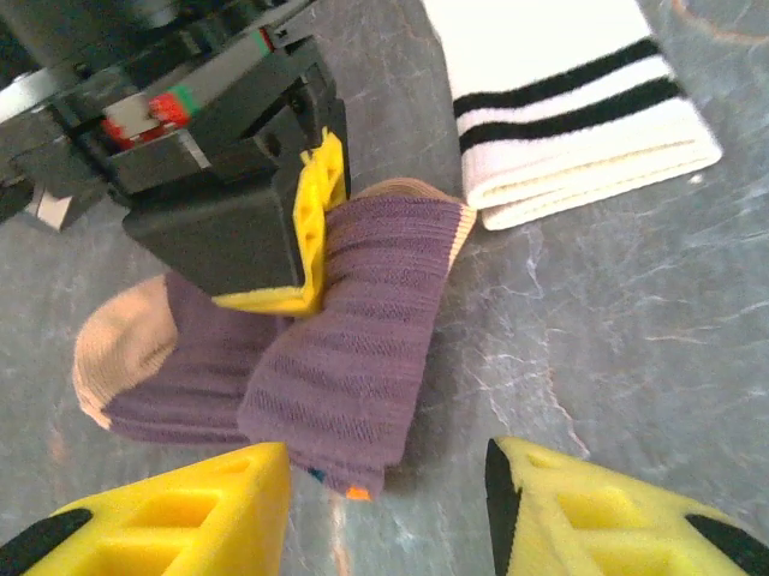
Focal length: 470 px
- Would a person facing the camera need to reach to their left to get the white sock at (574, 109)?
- yes
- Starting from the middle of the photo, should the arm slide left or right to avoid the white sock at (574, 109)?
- left
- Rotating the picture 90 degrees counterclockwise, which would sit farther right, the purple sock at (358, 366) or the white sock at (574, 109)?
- the purple sock
